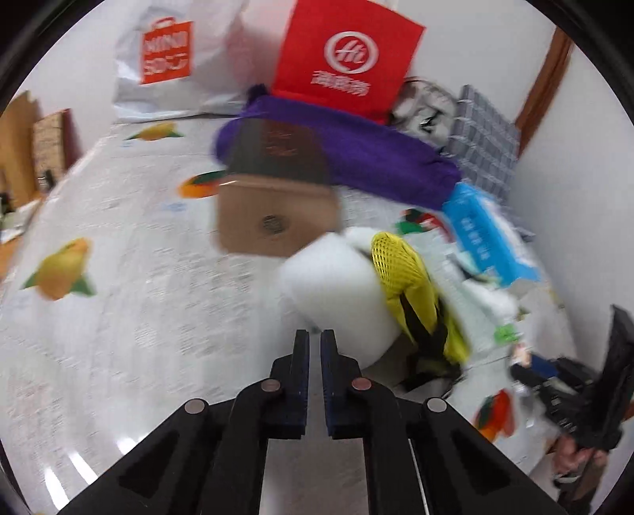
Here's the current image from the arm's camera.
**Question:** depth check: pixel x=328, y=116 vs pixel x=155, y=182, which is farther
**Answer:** Pixel x=328, y=116

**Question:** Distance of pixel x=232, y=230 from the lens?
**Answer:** Around 157 millimetres

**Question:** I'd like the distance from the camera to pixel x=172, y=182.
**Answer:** Around 204 millimetres

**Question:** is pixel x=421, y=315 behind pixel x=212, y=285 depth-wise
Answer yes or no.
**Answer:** No

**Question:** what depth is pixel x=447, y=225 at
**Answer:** Around 302 millimetres

